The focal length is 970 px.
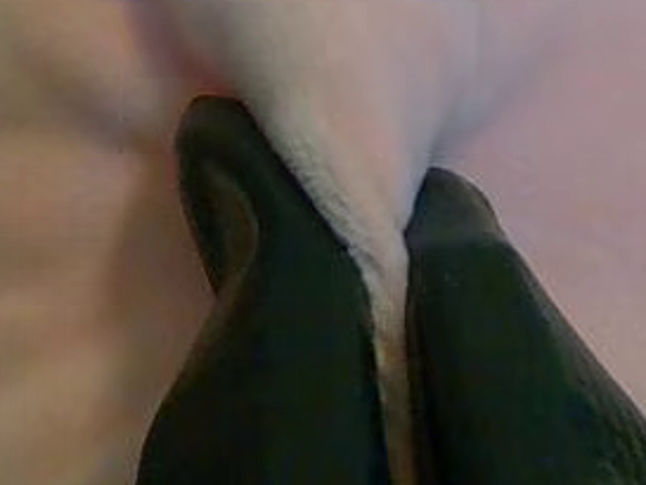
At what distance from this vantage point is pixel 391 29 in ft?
0.307

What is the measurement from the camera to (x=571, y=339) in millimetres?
72

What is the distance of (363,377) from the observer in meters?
0.068

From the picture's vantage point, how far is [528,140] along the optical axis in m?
0.120

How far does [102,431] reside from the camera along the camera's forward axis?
112 millimetres

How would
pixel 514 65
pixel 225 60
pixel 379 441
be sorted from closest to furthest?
pixel 379 441
pixel 225 60
pixel 514 65

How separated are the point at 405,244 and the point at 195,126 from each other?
0.027 m

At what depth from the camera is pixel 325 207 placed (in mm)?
79

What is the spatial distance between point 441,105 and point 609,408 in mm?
43

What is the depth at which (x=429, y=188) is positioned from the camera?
0.288ft

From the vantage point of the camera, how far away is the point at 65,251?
11.9 centimetres

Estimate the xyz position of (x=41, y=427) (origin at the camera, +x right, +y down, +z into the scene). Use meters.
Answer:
(-0.033, 0.021, 0.115)

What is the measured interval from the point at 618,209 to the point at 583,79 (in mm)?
18

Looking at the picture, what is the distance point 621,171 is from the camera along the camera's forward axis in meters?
0.124

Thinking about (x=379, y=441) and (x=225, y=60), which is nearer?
(x=379, y=441)

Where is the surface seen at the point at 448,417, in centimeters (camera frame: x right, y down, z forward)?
(0.8, 1.2, 6.8)

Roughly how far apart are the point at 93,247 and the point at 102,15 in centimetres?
2.8

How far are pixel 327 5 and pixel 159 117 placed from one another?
29mm

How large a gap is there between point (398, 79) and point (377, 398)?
0.111 feet

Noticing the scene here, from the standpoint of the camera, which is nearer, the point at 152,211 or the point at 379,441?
the point at 379,441

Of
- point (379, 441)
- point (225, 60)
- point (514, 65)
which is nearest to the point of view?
point (379, 441)

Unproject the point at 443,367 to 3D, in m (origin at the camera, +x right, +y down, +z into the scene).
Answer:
(0.008, 0.009, 0.070)
